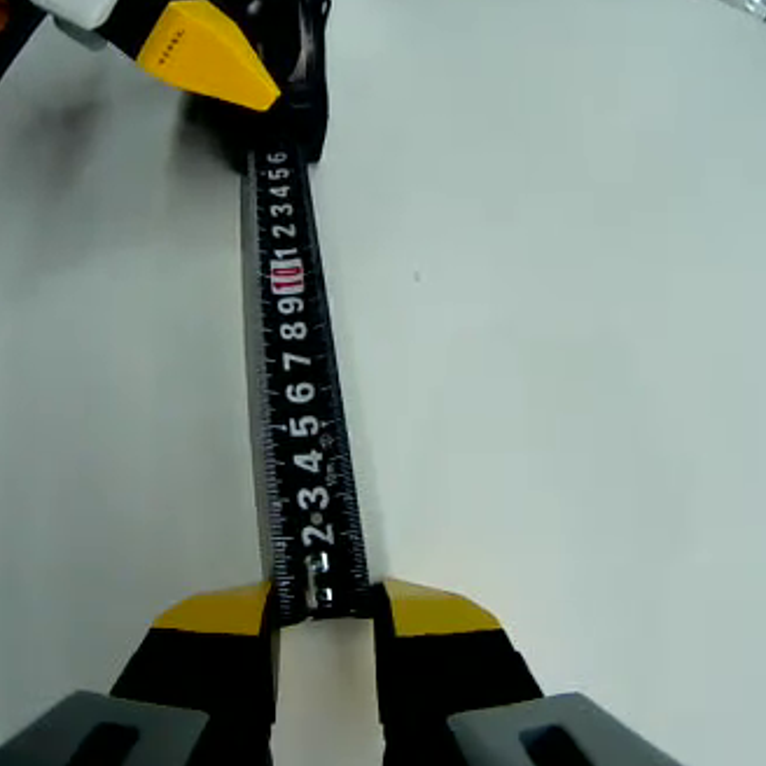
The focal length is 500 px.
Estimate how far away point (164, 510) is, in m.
0.138
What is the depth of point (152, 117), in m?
0.220
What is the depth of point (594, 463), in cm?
14.0
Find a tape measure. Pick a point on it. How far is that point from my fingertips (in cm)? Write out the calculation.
Where the fingertips would meet: pixel (325, 579), depth ~ 12.5 cm
Tape measure: pixel (307, 484), depth ~ 12.9 cm
Ahead = object depth - fingertip depth = 12.9 - 12.5 = 0.4 cm
Right of the fingertips ~ -0.5 cm
Down from the fingertips ~ -2.6 cm
Distance = sqrt(ahead**2 + right**2 + down**2) = sqrt(0.4**2 + (-0.5)**2 + (-2.6)**2) = 2.7 cm
